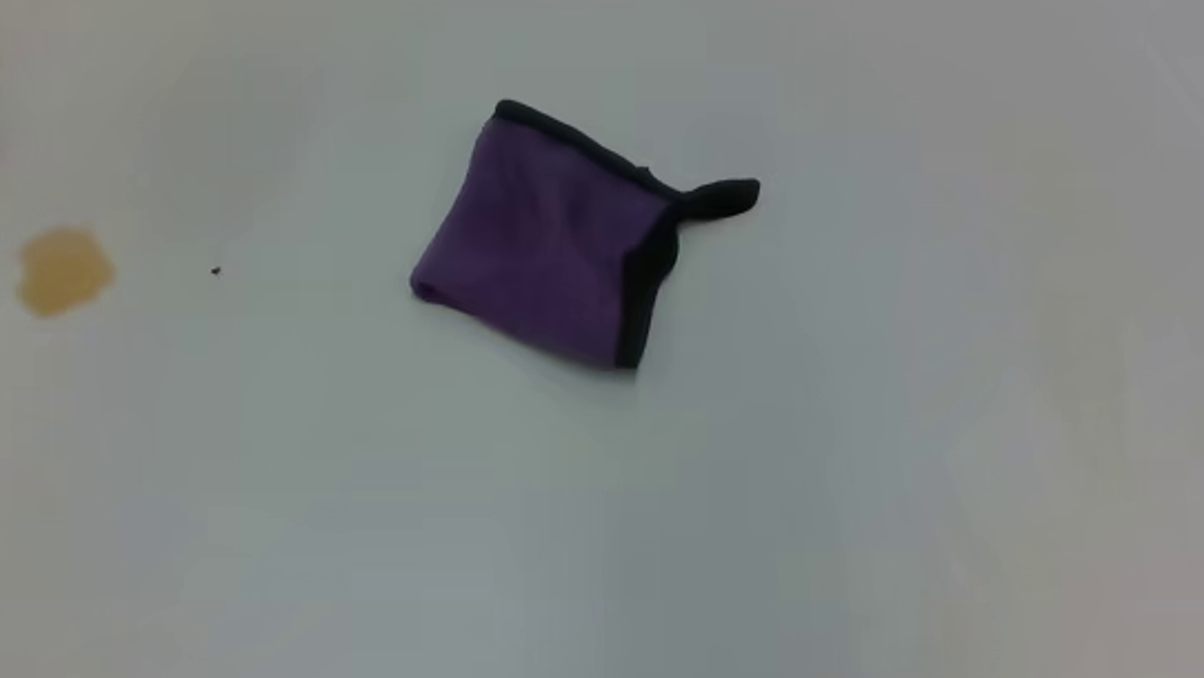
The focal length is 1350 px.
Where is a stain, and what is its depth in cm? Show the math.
Pixel: (65, 265)
Endpoints: (21, 294), (101, 246)
Apparent size = √((101 − 21)² + (294 − 246)²) = 93 px
True size ≈ 4.0 cm
Distance from the camera = focal length × true size / apparent size = 1350 × 4.0 / 93 = 58.1 cm
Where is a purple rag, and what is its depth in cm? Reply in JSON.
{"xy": [554, 250], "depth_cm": 59.4}
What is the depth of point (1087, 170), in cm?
63.2
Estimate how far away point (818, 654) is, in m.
0.510
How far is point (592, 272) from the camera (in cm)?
58.8
